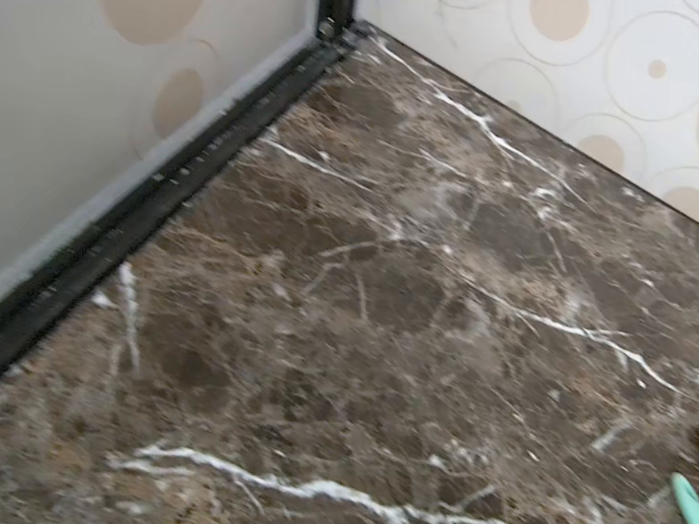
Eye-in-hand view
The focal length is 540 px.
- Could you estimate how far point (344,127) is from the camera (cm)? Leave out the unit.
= 49.2
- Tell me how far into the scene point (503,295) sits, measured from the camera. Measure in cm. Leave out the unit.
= 41.7
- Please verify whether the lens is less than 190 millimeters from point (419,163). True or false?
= false
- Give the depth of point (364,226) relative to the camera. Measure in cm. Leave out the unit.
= 43.6
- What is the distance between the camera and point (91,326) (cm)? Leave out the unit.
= 36.2
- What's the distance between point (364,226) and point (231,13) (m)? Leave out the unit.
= 0.206
